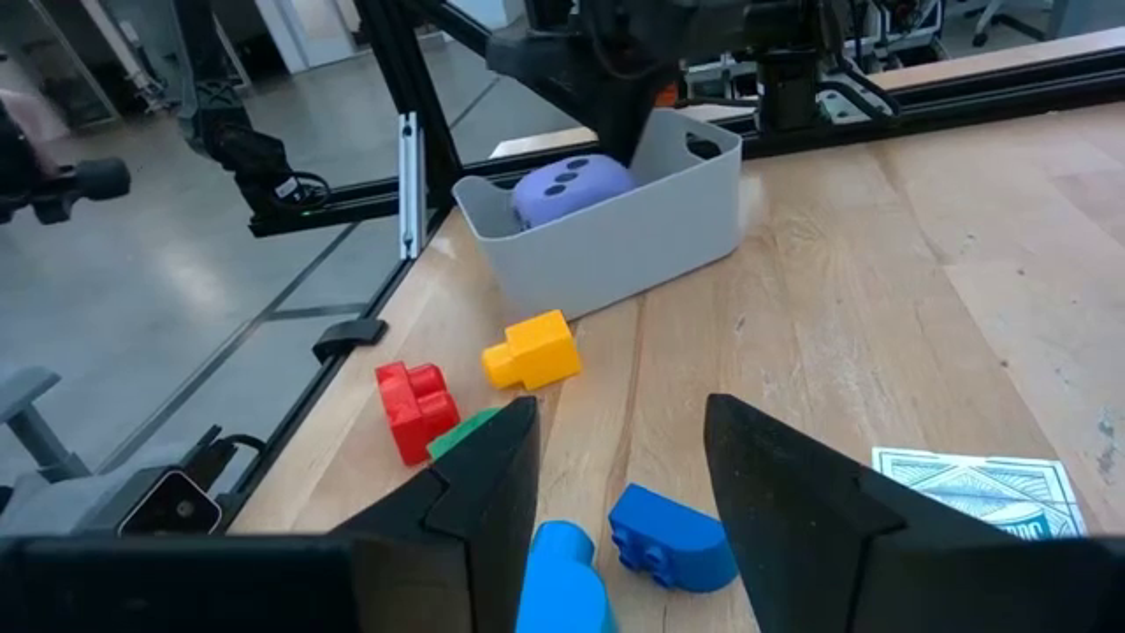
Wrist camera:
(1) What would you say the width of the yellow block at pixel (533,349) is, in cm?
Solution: 4.1 cm
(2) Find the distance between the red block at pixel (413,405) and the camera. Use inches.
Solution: 12.8 in
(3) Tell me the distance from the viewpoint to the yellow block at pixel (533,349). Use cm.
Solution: 34.5 cm
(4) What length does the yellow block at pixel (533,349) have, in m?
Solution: 0.057 m
